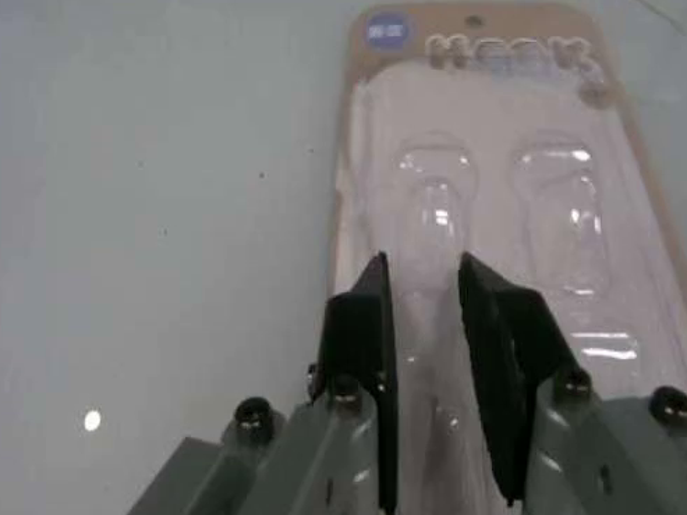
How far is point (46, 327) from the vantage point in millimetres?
138

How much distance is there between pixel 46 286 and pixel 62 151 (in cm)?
4.0

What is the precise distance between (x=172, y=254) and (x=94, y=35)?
92mm

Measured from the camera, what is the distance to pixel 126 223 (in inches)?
5.87

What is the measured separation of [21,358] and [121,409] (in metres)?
0.033

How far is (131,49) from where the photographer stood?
0.606 feet

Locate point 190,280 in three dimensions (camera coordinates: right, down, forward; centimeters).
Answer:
(-4.7, 0.5, 14.4)

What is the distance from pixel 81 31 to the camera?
193 millimetres

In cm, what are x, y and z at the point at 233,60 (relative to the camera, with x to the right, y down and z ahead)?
(-4.2, -5.7, 18.2)

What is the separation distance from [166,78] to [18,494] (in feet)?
0.369

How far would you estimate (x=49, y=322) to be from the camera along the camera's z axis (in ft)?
0.455

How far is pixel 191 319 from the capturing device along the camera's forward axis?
0.138m

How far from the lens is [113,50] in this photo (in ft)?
0.607

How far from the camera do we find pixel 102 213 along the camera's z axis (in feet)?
0.494

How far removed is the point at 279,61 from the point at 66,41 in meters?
0.086

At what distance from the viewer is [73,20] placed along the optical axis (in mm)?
197

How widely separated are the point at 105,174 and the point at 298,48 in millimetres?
82

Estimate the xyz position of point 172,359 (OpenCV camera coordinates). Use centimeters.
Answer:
(-4.9, 2.2, 13.3)
